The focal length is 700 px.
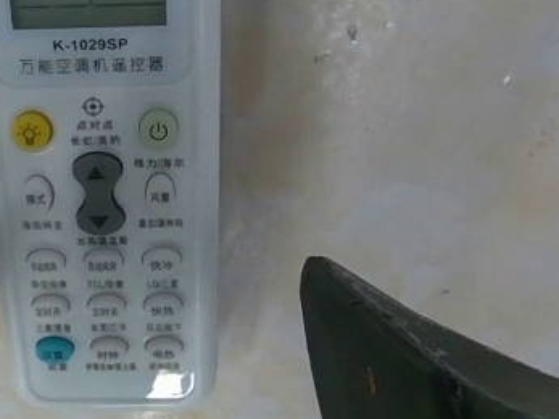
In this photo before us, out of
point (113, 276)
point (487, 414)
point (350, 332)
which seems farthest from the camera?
point (113, 276)

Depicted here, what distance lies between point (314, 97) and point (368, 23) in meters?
0.019

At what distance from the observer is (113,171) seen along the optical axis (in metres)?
0.135

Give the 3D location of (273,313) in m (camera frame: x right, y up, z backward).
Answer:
(-0.002, -0.027, -0.185)

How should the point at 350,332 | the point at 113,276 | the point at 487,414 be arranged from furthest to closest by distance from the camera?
the point at 113,276
the point at 350,332
the point at 487,414

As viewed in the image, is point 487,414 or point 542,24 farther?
point 542,24

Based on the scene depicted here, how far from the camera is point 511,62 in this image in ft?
0.538

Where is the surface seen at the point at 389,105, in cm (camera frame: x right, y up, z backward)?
(2.4, 2.4, -16.4)

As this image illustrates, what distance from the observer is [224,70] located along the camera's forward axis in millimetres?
155

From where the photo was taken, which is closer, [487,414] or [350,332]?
[487,414]

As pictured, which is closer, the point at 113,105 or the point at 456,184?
the point at 113,105

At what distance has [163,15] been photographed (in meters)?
0.125

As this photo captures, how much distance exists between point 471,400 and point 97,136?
83mm

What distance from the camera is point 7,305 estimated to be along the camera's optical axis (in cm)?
14.8

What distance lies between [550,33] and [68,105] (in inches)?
4.14

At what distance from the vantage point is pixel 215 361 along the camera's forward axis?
0.164m

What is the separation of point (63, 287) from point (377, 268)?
7.9 cm

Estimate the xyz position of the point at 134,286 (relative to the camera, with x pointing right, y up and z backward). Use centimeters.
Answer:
(-3.2, -1.7, -14.9)

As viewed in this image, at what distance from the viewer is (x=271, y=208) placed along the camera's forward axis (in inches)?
6.75

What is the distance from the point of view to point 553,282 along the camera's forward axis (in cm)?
19.2

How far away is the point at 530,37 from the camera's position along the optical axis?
162 millimetres

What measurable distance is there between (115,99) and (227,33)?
1.33 inches
